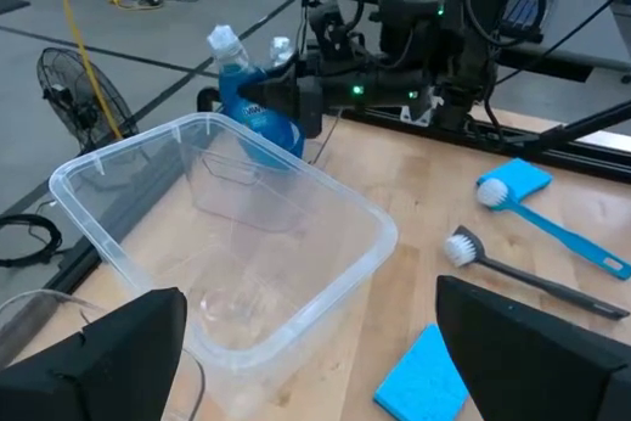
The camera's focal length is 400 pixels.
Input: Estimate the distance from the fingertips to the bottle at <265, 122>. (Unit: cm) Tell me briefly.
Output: About 42.0 cm.
